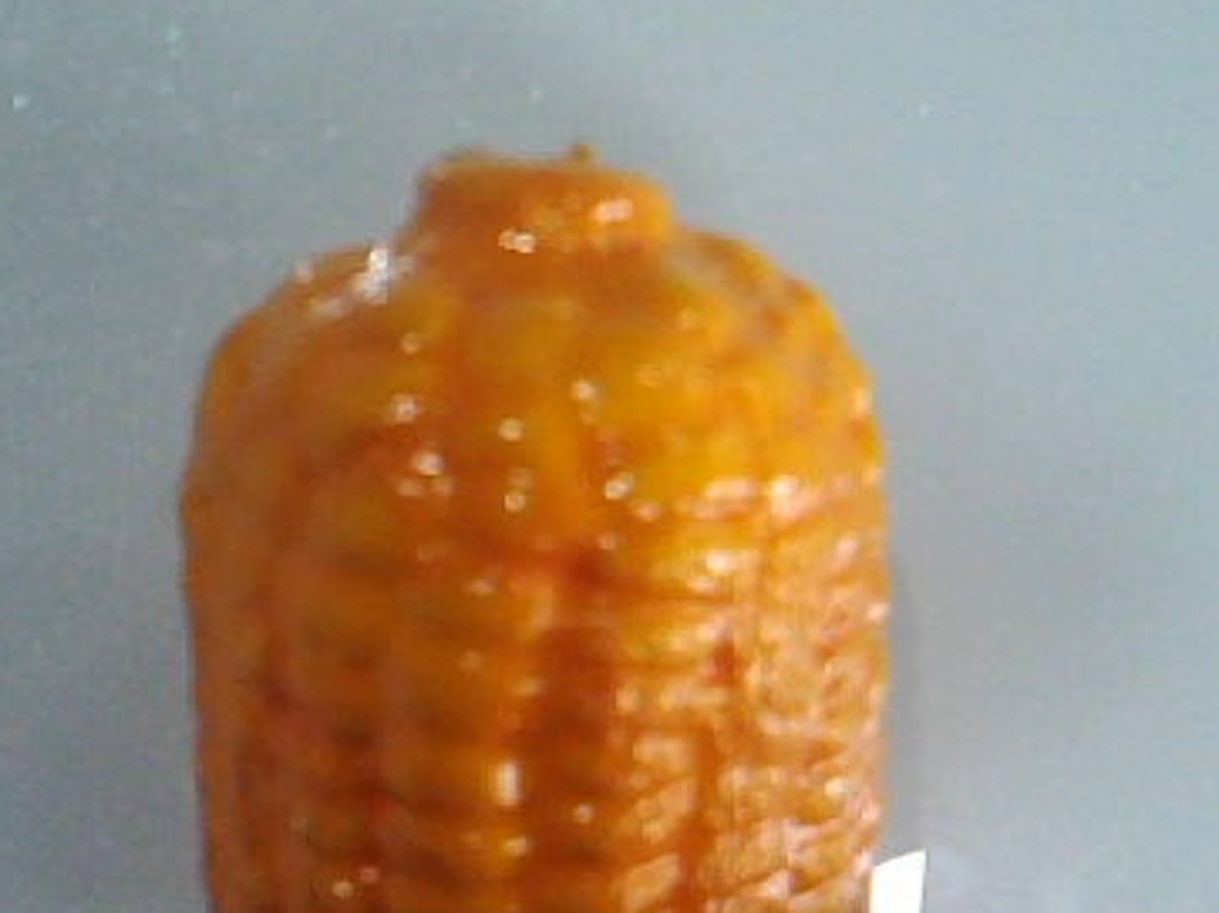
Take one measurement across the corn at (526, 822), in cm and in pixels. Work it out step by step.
Physical span: about 4.2 cm
Opposite edges: (207, 822), (877, 822)
Span in the image = 877 - 207 = 670 px
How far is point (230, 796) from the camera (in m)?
0.10
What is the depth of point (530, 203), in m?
0.09
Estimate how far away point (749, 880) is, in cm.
9.6
